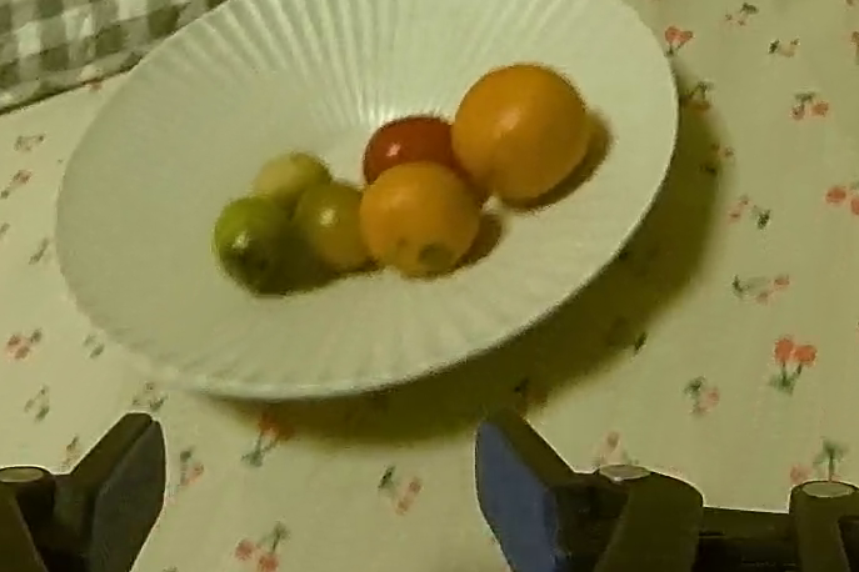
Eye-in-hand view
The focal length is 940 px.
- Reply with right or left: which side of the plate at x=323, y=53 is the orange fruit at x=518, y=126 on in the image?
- Right
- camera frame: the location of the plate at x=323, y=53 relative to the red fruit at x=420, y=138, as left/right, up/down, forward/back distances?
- 0.031 metres left, 0.039 metres up, 0.073 metres forward
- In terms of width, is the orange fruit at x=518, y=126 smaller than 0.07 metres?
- Yes
